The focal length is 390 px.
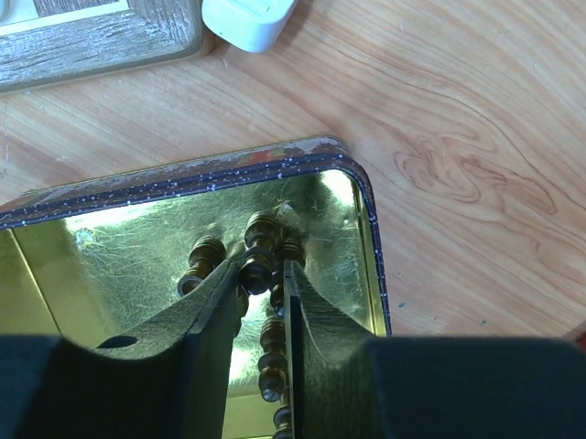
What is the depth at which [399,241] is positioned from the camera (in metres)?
0.197

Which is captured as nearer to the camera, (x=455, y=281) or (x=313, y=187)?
(x=313, y=187)

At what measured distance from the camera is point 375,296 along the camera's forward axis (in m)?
0.162

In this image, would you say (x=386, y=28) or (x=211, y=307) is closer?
(x=211, y=307)

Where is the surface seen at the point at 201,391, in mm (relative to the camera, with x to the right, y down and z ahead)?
(-18, 35, 78)

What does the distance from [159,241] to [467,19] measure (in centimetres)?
16.7

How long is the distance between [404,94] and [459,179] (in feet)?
0.157

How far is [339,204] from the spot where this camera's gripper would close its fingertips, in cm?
5.4

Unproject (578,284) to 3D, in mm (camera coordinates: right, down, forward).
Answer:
(145, 33, 205)

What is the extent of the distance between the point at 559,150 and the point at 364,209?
11.0cm

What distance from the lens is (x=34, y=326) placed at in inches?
7.72

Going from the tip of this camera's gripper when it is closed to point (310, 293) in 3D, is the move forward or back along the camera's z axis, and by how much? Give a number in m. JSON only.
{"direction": "back", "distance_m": 0.041}

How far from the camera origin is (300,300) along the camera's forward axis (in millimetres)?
100

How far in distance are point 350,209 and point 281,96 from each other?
5.9cm

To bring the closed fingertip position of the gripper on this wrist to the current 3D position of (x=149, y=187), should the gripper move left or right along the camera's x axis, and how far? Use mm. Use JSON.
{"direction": "left", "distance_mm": 39}

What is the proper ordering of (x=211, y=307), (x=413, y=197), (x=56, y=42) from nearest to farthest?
1. (x=211, y=307)
2. (x=56, y=42)
3. (x=413, y=197)

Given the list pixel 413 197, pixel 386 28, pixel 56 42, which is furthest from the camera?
pixel 413 197

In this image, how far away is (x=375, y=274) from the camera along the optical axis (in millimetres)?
146

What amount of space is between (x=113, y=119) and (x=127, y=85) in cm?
1.7

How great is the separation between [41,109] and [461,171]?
0.194 meters

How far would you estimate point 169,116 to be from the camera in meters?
0.174

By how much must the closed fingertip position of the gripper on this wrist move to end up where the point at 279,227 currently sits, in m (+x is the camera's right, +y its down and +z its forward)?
(0.006, -0.015, 0.037)

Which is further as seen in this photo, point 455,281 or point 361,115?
point 455,281

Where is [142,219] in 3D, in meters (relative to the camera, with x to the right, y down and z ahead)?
(-0.073, 0.000, 0.187)

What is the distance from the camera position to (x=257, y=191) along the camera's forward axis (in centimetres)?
18.0

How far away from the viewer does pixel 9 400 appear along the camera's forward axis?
0.096 feet

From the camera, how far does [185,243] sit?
0.629 ft
